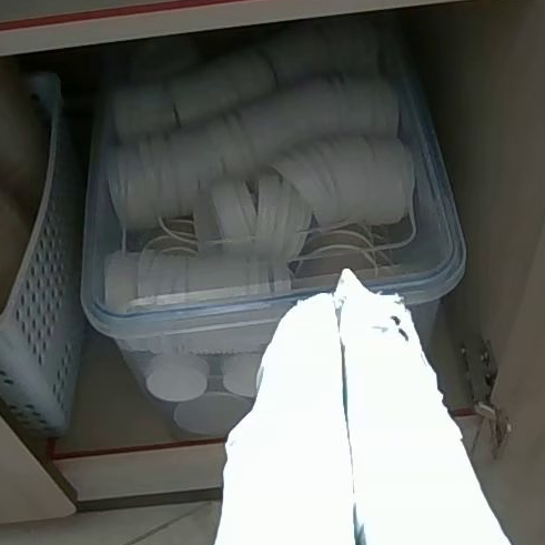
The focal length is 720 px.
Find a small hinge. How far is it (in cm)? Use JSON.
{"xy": [482, 372], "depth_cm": 63.9}
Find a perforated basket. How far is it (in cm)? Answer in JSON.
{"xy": [23, 350], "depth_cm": 63.9}
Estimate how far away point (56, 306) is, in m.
0.714
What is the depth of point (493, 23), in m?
0.500
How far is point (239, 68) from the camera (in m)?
0.726
